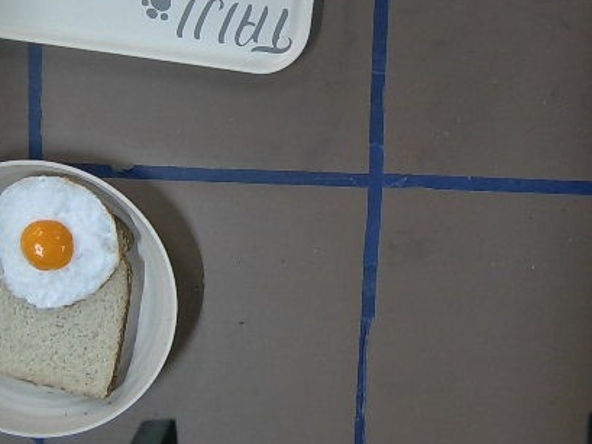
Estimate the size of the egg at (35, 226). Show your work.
True size ≈ 9.4 cm
Endpoints: (2, 193), (98, 289)
Size in the image = √((98 − 2)² + (289 − 193)²) = 136 px
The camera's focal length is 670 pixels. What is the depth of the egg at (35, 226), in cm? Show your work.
Depth = focal length × true size / size in the image = 670 × 9.4 / 136 = 46.3 cm
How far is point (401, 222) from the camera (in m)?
0.488
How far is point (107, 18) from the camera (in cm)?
47.2
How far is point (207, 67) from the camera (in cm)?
47.7
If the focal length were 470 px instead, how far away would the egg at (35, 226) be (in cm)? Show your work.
Depth = focal length × true size / size in the image = 470 × 9.4 / 136 = 32.5 cm
